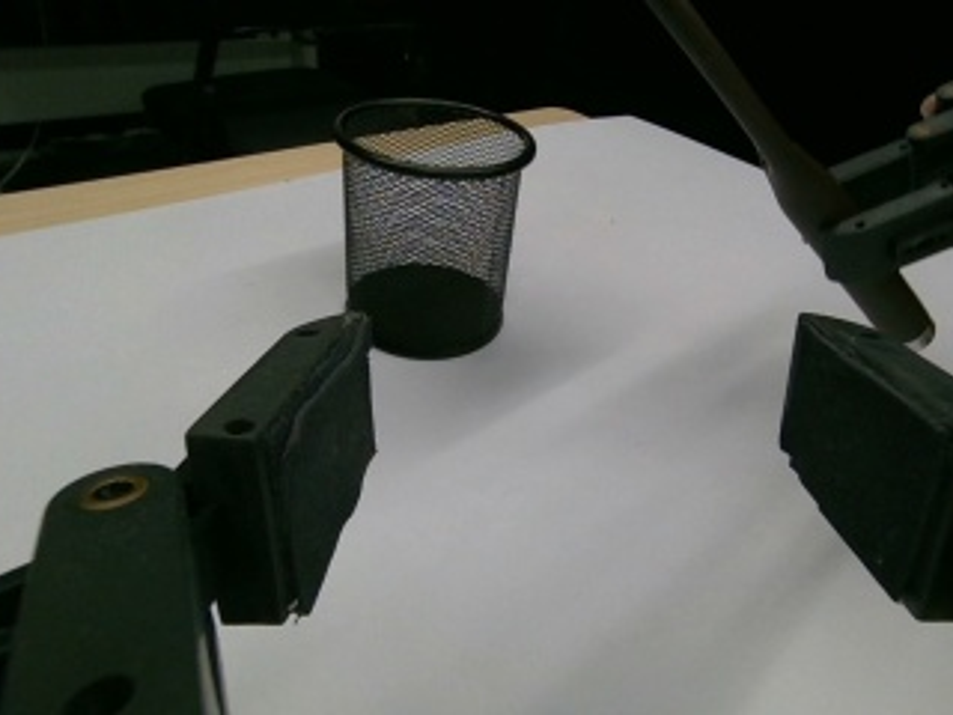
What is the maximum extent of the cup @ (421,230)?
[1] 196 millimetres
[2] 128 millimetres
[2] 128 millimetres
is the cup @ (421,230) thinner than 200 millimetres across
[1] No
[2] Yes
[2] Yes
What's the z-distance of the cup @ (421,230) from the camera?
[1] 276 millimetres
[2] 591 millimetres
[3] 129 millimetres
[1] 276 millimetres
